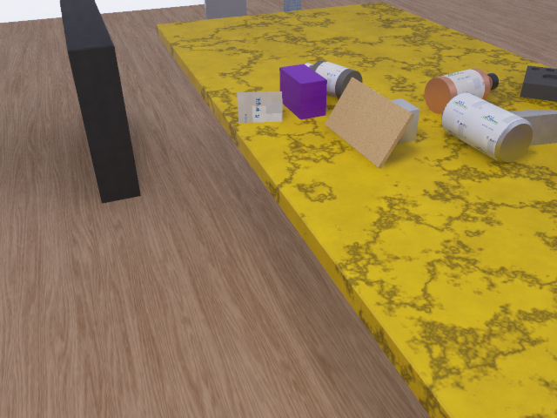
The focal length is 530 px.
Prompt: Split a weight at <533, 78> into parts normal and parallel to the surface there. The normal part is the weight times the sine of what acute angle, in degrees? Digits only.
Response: 90

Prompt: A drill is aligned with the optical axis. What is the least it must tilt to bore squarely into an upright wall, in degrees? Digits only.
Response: 33

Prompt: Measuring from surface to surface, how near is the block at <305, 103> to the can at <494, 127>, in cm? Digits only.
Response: 19.1

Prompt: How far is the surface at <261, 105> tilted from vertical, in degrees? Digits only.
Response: 0

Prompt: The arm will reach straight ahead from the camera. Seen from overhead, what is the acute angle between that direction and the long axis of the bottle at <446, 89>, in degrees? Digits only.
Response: 60

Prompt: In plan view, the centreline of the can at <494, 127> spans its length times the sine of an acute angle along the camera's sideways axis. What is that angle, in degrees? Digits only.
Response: 24

